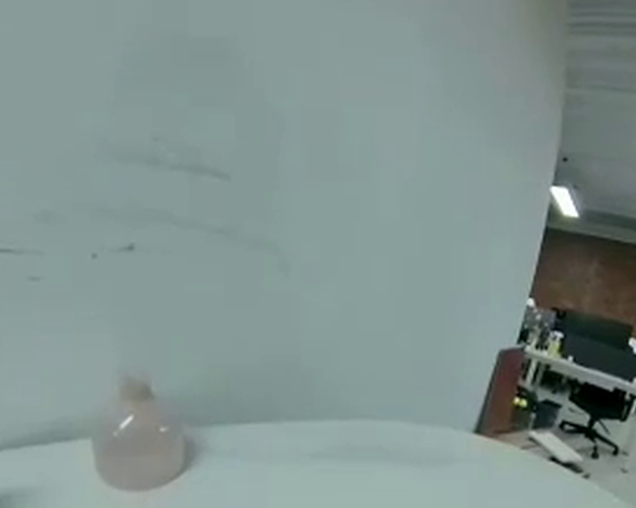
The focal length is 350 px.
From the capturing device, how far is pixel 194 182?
0.368m

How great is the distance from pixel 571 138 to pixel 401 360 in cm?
349.9

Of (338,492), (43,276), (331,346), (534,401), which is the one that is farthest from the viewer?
(534,401)

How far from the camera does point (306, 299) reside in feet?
1.599

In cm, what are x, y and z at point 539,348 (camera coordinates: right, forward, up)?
(211.4, 291.2, -78.1)

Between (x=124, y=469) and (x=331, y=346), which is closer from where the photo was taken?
(x=124, y=469)

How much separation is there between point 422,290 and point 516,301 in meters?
0.774

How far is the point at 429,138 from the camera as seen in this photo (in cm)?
66.1

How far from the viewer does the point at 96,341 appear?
301 mm

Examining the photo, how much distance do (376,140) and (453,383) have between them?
2.308 ft

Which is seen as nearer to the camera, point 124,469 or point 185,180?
point 124,469

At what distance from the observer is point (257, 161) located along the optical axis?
0.418 meters

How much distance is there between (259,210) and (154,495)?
0.317 m

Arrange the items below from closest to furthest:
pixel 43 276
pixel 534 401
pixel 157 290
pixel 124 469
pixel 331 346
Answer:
pixel 124 469
pixel 43 276
pixel 157 290
pixel 331 346
pixel 534 401

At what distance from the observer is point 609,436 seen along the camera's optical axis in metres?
2.536

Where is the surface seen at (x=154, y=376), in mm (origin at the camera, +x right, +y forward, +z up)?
(-176, 341, -121)

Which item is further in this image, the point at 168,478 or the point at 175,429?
the point at 175,429

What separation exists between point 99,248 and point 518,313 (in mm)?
1432

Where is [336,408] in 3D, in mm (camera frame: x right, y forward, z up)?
(31, 552, -260)

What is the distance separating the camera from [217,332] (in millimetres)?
394

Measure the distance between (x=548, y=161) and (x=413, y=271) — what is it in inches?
42.33

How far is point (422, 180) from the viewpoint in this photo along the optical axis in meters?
0.660

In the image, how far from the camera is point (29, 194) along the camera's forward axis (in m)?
0.263
